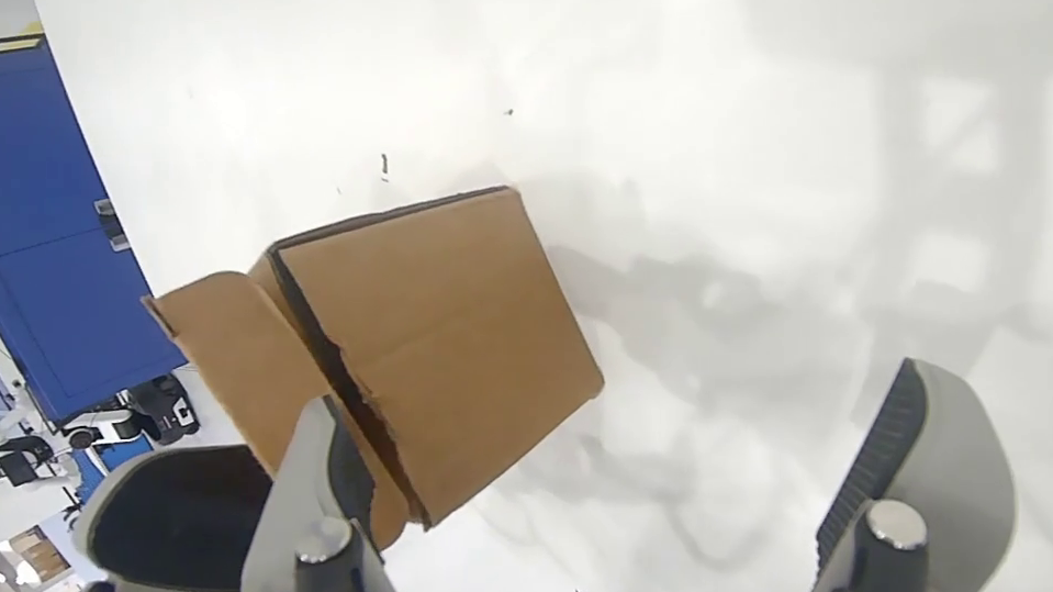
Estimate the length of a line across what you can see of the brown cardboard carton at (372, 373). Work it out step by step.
Physical span ≈ 10.0 cm
Endpoints: (244, 434), (557, 288)
Apparent span = sqrt((557 - 244)^2 + (434 - 288)^2) = 345 px
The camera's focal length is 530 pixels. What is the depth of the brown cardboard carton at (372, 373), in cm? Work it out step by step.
Distance = focal length * physical span / apparent span = 530 * 10.0 / 345 = 15.4 cm
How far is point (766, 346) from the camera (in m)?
0.147
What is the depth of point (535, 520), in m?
0.258
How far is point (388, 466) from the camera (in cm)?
13.9
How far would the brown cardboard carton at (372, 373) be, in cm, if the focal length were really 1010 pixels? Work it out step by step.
Distance = focal length * physical span / apparent span = 1010 * 10.0 / 345 = 29.3 cm
